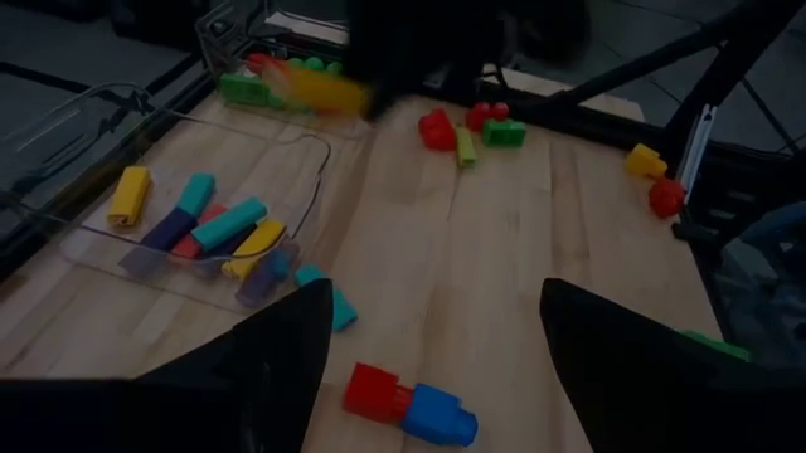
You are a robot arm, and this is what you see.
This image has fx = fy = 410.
<question>Would the chunky yellow block at (127,203) have to move leftward in the picture to reach its centre?</question>
<answer>no</answer>
<question>Rotate the picture 270 degrees clockwise. Does the blue block at (437,420) end up above or below the chunky yellow block at (127,203)?</question>
<answer>above</answer>
